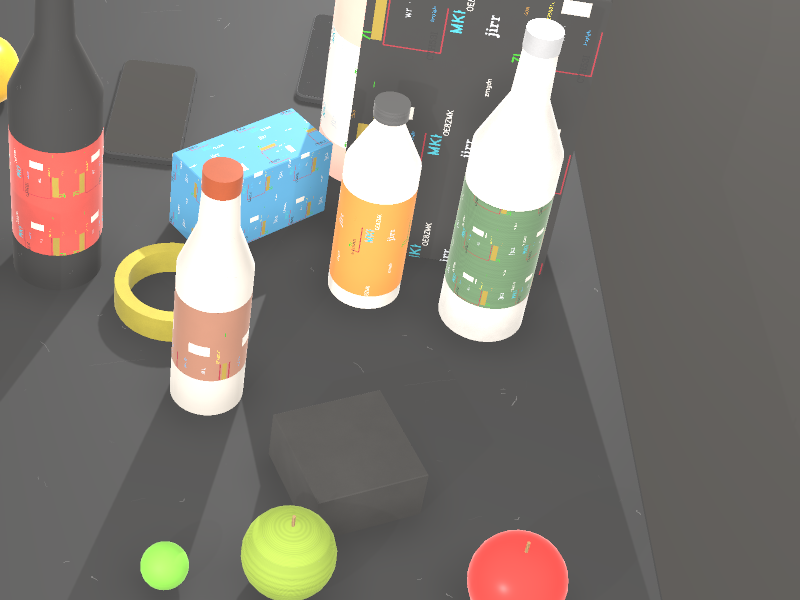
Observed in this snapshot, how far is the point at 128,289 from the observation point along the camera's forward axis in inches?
53.91

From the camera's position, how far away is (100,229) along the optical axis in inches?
54.57

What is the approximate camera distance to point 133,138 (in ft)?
5.066

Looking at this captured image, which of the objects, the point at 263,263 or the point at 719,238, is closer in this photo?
the point at 263,263

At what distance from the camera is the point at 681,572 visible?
1904 millimetres

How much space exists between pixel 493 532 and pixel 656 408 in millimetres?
835

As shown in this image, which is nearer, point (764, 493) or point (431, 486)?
point (431, 486)

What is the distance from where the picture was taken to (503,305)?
138.9 centimetres

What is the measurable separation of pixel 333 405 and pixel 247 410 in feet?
0.286

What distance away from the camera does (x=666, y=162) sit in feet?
6.850

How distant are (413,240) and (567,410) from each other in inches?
8.75

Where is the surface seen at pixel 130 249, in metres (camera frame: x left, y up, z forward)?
(0.240, 0.045, 1.442)

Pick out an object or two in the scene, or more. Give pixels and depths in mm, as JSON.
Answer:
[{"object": "bottle", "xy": [375, 208], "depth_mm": 1348}]

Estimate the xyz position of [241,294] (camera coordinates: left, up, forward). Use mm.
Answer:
(121, 4, 1231)

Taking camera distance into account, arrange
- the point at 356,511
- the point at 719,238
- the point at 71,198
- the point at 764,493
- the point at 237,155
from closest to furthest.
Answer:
the point at 356,511 → the point at 71,198 → the point at 237,155 → the point at 764,493 → the point at 719,238

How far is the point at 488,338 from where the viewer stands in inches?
55.66

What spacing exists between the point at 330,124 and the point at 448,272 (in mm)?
216

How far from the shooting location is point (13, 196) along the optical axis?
1.344 metres
